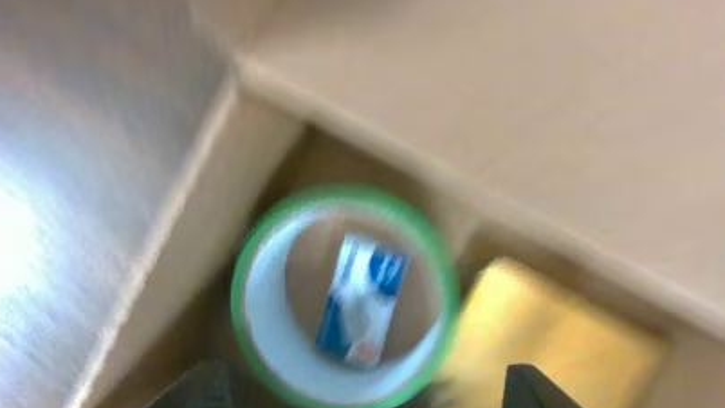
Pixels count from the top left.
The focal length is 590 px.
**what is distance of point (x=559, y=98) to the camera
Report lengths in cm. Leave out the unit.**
16.5

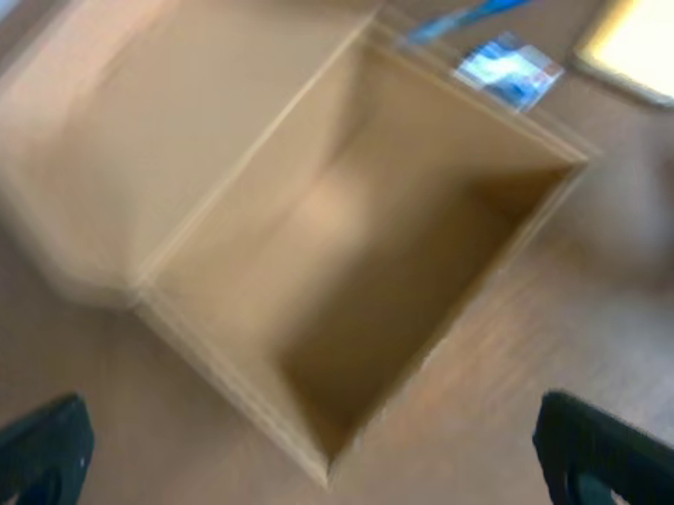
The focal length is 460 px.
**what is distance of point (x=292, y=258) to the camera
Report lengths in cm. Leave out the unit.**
32.7

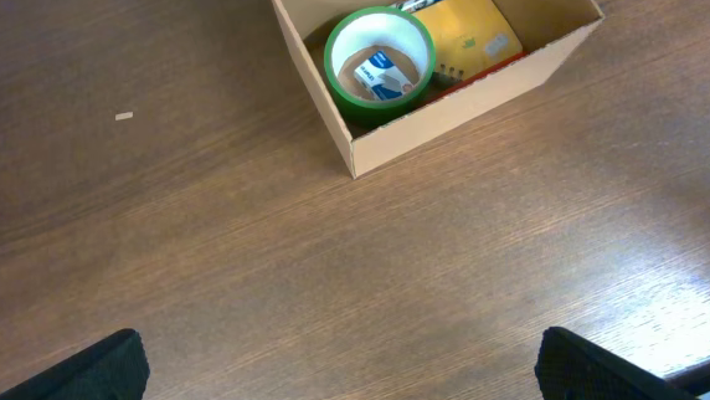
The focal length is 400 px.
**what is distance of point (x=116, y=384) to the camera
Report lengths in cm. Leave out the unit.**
8.1

